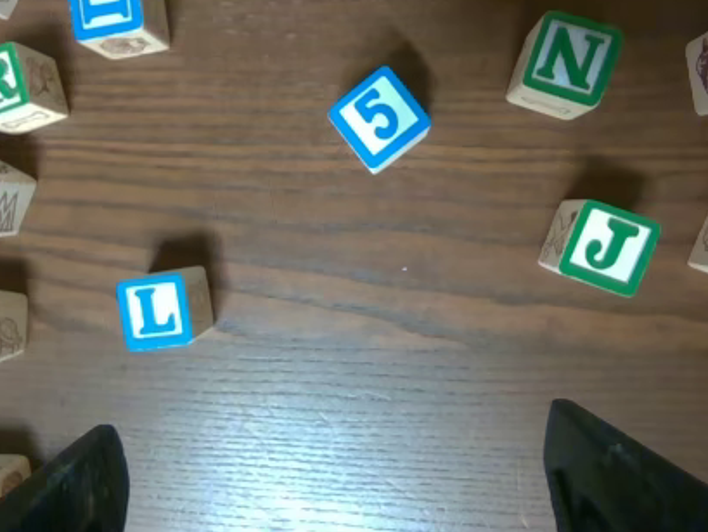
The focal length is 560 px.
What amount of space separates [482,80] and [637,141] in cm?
7.0

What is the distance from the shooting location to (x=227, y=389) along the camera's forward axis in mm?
266

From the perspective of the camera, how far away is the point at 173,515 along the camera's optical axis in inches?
10.83

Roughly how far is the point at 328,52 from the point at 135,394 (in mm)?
185

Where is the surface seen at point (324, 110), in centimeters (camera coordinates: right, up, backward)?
(-1.3, 6.9, -24.9)

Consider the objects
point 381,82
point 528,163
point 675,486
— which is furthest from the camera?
point 528,163

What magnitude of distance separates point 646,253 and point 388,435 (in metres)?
0.13

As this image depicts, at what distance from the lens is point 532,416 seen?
0.26 metres

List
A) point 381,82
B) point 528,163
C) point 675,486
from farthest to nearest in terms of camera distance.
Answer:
point 528,163 → point 381,82 → point 675,486

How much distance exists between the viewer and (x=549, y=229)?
9.69 inches

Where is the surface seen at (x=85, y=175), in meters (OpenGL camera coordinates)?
(-0.129, 0.043, -0.260)

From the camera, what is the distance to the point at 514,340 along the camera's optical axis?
0.25 meters

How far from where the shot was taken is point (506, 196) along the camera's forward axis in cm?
24.7

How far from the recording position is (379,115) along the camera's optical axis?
218 millimetres

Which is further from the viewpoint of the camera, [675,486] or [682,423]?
[682,423]

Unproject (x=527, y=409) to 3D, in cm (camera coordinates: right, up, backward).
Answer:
(7.7, -6.4, -25.7)

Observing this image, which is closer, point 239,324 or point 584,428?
point 584,428

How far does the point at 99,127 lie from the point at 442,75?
0.16 meters

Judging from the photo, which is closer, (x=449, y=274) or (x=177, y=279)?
(x=177, y=279)

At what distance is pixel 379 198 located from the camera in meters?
0.25

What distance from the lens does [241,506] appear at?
0.892 ft

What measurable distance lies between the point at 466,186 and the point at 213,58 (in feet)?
0.42

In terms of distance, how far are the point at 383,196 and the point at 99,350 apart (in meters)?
0.16
